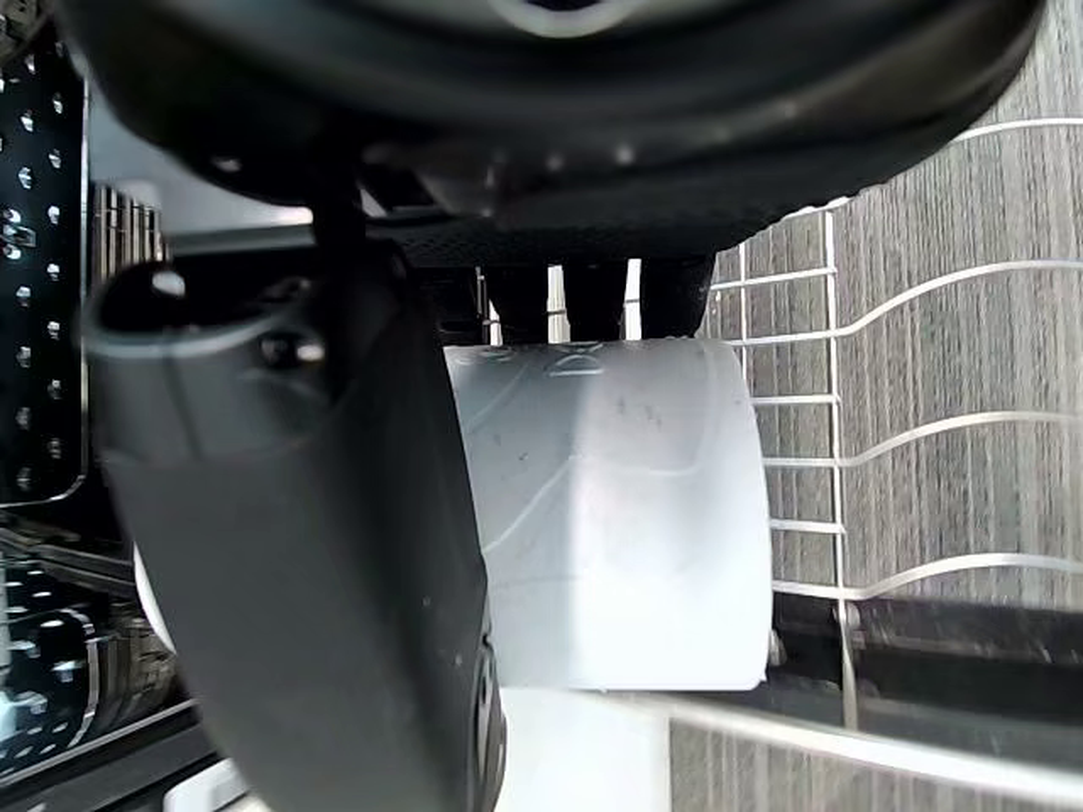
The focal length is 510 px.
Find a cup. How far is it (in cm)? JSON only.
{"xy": [618, 508], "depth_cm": 8.7}
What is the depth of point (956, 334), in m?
0.51
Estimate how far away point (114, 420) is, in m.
0.04
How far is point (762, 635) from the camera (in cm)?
8.4
